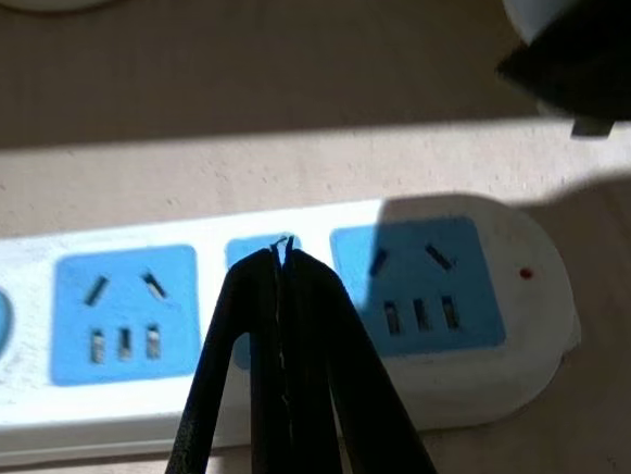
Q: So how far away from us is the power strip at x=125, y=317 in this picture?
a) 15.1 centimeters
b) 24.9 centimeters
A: a
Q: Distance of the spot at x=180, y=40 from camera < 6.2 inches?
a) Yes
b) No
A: b
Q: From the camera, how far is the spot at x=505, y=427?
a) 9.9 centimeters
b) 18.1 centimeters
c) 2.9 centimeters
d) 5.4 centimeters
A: b
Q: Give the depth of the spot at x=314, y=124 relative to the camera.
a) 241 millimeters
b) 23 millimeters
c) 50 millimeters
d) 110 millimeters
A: a
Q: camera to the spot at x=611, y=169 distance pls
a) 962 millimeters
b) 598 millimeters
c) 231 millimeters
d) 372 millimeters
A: c
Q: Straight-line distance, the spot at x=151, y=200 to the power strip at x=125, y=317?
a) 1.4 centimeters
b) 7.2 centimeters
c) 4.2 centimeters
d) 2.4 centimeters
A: b
